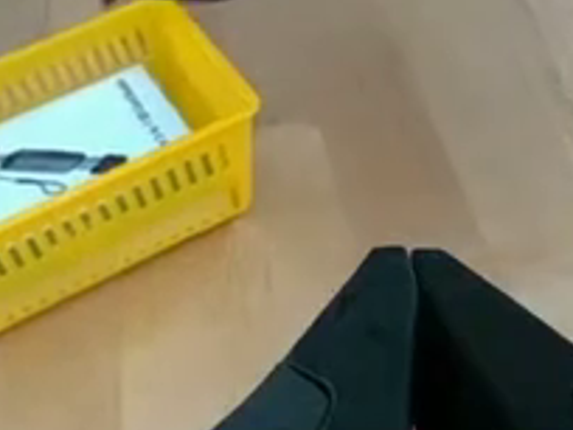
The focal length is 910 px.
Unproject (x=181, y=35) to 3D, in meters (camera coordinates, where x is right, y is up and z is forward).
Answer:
(-0.046, 0.079, 0.395)

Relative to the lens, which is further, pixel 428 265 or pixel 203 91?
pixel 203 91

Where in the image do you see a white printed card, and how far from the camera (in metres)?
[43,153], 0.378 metres

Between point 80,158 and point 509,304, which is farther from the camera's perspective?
point 80,158

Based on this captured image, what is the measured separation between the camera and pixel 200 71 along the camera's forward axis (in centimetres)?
38.0

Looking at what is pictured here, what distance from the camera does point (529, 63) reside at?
1.372 ft

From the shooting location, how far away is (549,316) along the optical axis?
0.317 m

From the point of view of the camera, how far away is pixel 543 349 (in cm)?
7.8

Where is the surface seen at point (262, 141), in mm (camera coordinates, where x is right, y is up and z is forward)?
(-11, 34, 414)

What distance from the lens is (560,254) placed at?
1.099ft

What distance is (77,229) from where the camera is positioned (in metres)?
0.337

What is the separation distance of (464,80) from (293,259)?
0.128 metres

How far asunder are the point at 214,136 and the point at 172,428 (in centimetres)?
10.5

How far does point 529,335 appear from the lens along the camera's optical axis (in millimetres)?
81

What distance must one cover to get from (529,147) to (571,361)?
316 millimetres

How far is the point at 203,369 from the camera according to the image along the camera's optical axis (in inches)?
12.96

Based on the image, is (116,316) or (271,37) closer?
(116,316)
